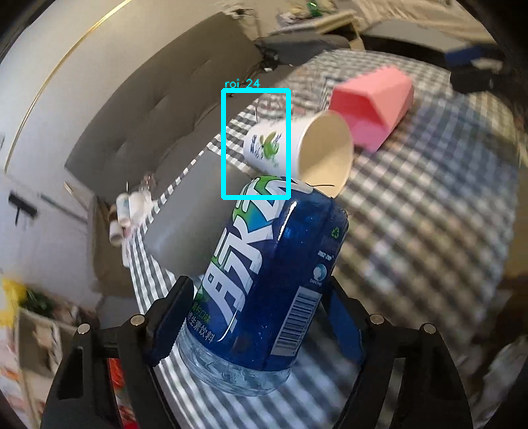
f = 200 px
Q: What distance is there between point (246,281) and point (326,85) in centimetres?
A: 29.0
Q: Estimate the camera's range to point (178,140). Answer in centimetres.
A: 88.6
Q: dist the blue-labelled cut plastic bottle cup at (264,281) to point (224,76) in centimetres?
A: 106.6
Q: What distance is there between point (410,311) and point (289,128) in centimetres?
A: 15.2
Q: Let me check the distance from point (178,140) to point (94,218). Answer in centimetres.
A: 56.2
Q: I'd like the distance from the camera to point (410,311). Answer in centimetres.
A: 9.7
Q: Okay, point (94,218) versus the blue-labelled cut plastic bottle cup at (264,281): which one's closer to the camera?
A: blue-labelled cut plastic bottle cup at (264,281)
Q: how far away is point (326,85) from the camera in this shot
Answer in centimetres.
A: 23.1
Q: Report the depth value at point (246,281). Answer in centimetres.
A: 8.4
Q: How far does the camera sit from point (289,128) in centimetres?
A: 13.0
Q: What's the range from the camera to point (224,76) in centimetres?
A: 80.2
